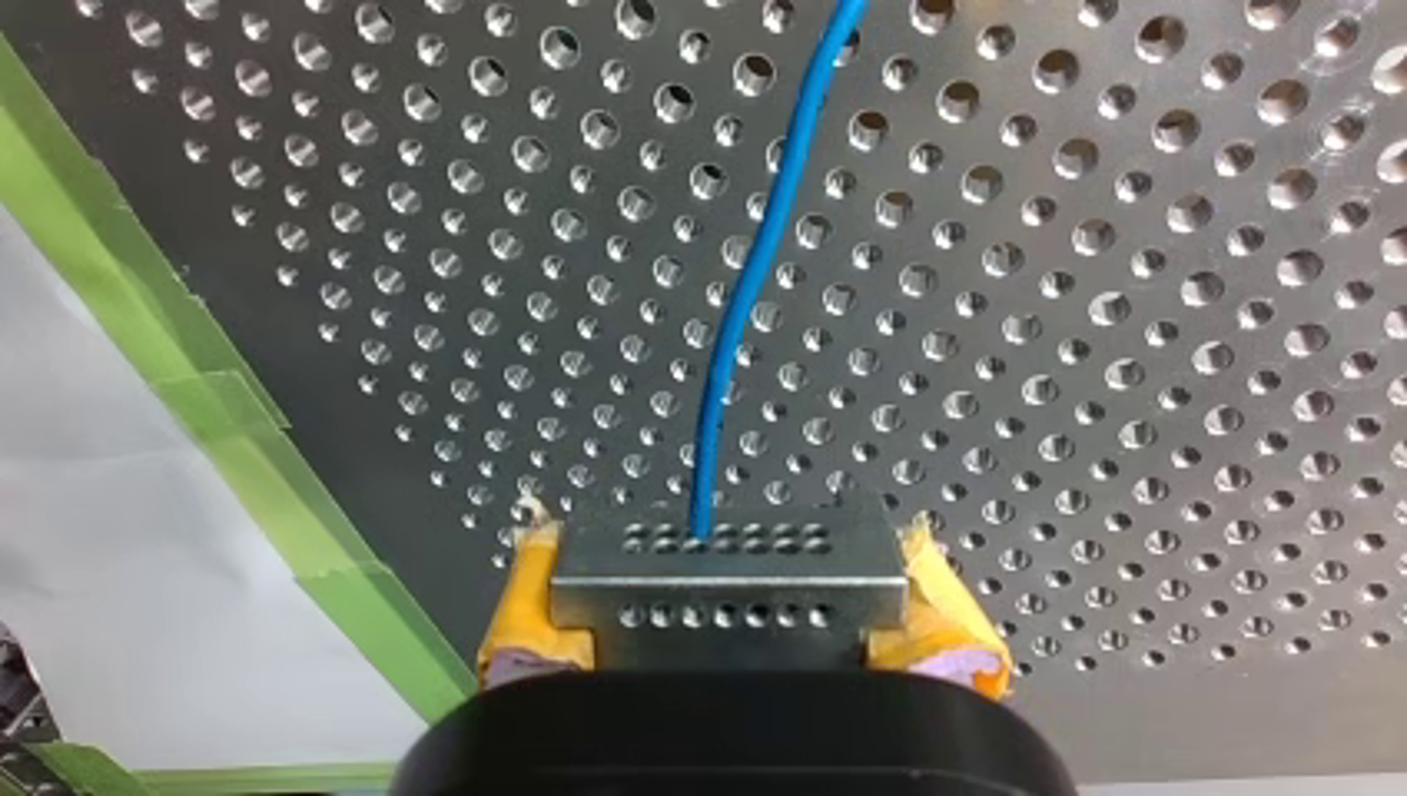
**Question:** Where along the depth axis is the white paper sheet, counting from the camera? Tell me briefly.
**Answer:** The depth of the white paper sheet is 17.6 in.

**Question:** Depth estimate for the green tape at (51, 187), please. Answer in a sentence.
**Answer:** The camera sees the green tape at (51, 187) at a depth of 11.3 in.

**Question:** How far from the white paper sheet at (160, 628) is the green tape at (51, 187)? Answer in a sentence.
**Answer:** Measured in 3D, the distance from the green tape at (51, 187) to the white paper sheet at (160, 628) is 9.1 in.

